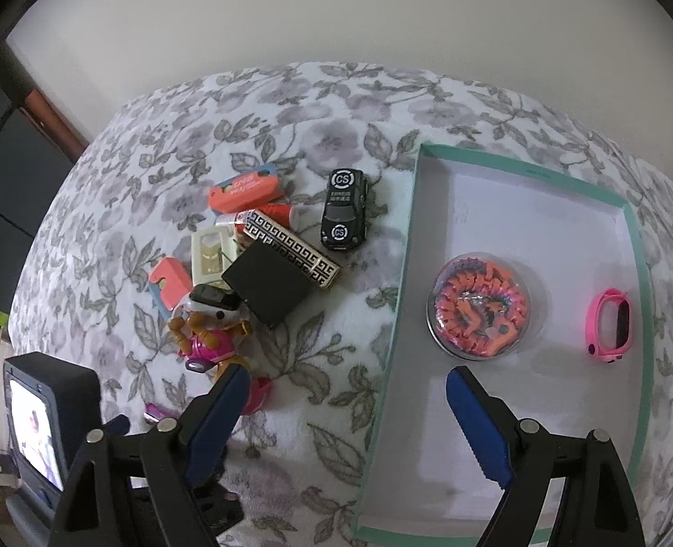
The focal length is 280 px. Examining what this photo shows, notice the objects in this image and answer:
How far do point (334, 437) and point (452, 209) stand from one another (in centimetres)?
19.7

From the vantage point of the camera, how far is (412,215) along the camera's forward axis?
190 millimetres

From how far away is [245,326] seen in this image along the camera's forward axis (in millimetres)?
179

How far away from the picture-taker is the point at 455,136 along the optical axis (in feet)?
0.809

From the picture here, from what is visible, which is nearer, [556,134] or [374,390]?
[374,390]

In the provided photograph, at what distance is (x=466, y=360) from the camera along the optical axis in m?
0.171

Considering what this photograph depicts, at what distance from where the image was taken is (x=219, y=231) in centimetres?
22.1

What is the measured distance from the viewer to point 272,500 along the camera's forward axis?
15.5cm

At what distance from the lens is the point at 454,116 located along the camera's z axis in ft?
0.849

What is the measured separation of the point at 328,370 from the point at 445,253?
0.398 feet

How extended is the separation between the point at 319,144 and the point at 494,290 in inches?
8.47

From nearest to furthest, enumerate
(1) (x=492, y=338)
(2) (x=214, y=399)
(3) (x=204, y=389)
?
(2) (x=214, y=399), (1) (x=492, y=338), (3) (x=204, y=389)

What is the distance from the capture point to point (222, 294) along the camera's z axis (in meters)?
0.189

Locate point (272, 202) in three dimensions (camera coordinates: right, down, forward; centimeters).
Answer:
(-5.9, -6.6, 25.0)

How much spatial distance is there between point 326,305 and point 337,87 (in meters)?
0.284

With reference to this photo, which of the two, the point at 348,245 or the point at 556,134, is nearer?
the point at 348,245

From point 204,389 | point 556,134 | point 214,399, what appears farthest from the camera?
point 556,134

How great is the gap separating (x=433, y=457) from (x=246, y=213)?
0.773ft

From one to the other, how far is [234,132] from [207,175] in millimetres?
71

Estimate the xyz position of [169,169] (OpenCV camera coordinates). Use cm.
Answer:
(-22.2, -14.1, 31.1)

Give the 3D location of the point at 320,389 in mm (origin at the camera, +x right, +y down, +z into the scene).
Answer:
(-11, 80, 183)

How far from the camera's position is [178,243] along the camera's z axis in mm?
257

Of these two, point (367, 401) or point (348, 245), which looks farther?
point (348, 245)
